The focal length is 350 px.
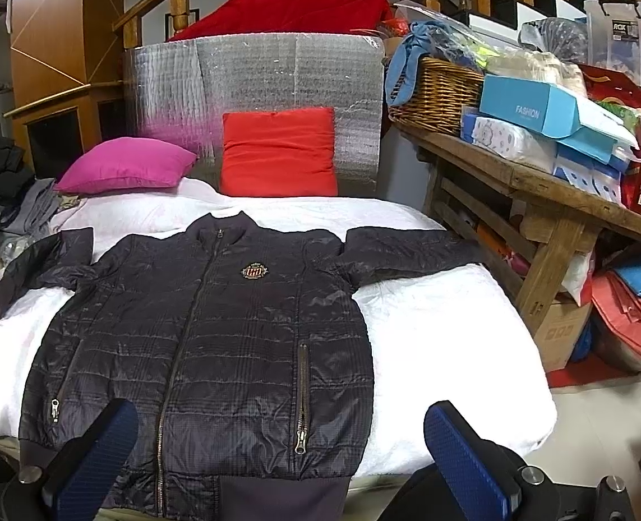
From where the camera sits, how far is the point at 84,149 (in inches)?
39.77

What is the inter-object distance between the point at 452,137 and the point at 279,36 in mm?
739

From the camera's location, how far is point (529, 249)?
822 mm

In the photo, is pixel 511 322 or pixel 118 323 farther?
pixel 511 322

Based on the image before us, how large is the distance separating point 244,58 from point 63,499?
136.1 cm

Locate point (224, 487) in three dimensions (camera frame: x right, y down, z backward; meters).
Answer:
(-0.103, 0.255, -0.316)

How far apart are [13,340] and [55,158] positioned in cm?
93.7

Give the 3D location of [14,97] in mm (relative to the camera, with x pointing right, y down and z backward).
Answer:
(-1166, -711, -841)

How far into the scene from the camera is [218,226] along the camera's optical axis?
0.80 meters

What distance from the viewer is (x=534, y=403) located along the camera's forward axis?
1.483 ft

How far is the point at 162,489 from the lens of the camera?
303mm

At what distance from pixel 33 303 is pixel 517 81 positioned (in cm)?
116.1

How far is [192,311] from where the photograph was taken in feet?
1.65

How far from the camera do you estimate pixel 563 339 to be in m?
0.98

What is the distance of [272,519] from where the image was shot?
318 mm

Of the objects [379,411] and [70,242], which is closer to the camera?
[379,411]

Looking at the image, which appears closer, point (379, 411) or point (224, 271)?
point (379, 411)

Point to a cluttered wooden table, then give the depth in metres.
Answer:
[546, 195], 0.577 metres
